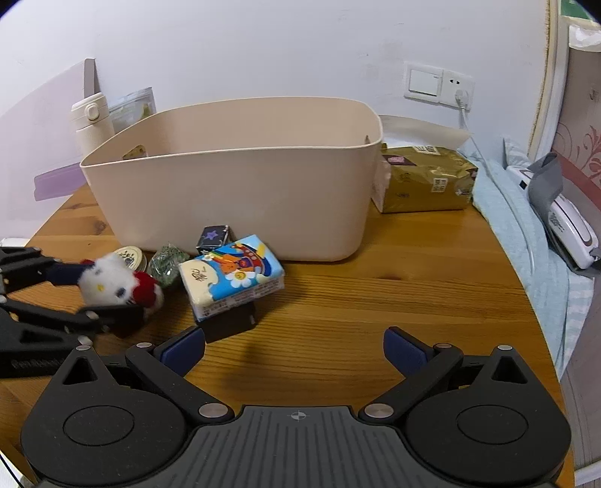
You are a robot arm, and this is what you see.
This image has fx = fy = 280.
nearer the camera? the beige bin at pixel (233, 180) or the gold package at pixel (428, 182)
The beige bin
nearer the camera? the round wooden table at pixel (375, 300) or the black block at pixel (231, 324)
The black block
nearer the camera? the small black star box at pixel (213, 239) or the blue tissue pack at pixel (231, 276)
The blue tissue pack
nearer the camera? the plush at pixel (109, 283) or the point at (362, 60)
The plush at pixel (109, 283)
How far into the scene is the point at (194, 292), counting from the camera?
6.7 inches
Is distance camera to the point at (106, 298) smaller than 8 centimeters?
No
